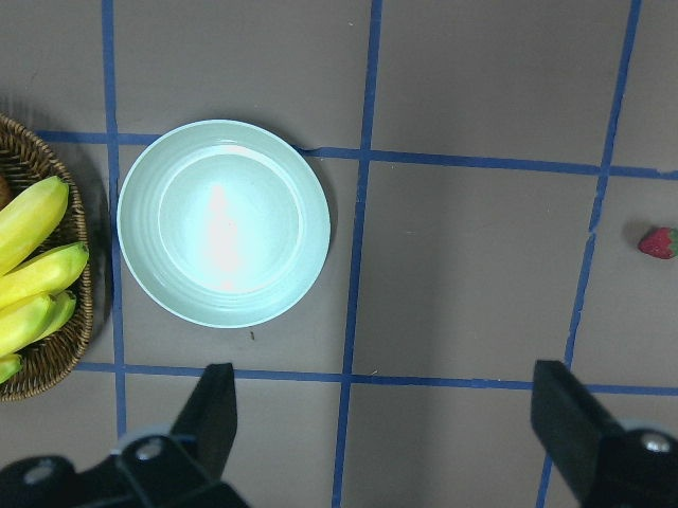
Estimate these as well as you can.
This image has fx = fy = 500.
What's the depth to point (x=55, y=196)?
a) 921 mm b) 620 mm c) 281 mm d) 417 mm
d
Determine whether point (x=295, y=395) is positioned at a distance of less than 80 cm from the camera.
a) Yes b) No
a
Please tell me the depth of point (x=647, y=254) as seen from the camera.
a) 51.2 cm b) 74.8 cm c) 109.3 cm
a
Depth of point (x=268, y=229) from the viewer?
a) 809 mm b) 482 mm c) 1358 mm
b
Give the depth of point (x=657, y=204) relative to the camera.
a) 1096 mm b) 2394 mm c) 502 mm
c
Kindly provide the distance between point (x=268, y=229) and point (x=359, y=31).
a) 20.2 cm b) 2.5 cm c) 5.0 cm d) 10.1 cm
a
